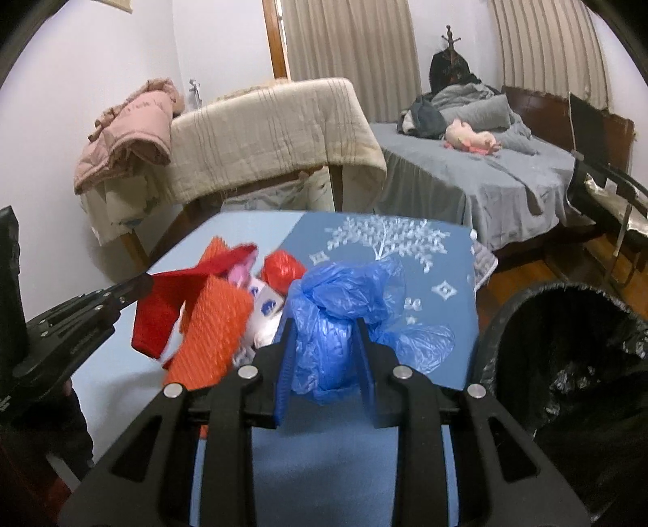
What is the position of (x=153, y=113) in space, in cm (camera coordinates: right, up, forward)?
(-47.0, 41.8, 46.1)

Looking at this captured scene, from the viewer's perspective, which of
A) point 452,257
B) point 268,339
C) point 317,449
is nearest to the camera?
point 317,449

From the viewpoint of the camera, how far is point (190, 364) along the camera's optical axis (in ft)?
0.581

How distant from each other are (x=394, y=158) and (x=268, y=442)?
126.6cm

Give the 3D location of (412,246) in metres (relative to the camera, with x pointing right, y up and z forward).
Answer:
(0.137, 0.031, 0.371)

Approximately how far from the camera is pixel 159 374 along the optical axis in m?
0.234

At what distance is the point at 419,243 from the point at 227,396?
363 millimetres

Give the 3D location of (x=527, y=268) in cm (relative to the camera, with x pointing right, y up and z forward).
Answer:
(100.9, -1.2, 93.3)

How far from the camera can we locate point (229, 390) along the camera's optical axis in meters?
0.066

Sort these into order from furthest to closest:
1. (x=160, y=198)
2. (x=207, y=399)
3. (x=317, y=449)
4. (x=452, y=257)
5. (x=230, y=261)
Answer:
1. (x=160, y=198)
2. (x=452, y=257)
3. (x=230, y=261)
4. (x=317, y=449)
5. (x=207, y=399)

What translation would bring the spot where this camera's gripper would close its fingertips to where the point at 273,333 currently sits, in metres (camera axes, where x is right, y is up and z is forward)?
(-0.051, -0.029, 0.101)

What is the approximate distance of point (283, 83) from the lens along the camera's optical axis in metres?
0.700

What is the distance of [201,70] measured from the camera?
1709 mm

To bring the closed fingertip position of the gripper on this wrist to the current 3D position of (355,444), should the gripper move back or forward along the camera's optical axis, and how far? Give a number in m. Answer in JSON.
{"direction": "forward", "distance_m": 0.037}

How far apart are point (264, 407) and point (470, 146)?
1.282m

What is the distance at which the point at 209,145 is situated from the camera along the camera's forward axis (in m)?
0.617

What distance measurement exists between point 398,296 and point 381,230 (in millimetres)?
298

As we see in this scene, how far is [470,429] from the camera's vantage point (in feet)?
0.166

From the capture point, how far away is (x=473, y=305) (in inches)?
10.66

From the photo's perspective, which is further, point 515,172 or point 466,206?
point 515,172

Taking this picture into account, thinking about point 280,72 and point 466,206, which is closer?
point 466,206

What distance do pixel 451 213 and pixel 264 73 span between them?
2364 millimetres

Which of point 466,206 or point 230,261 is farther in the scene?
point 466,206

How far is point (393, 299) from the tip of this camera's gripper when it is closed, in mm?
40

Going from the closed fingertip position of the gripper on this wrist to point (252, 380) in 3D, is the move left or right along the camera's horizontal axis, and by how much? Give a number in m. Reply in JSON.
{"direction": "left", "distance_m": 0.024}

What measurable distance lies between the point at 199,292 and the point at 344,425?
181 millimetres

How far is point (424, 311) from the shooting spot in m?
0.268
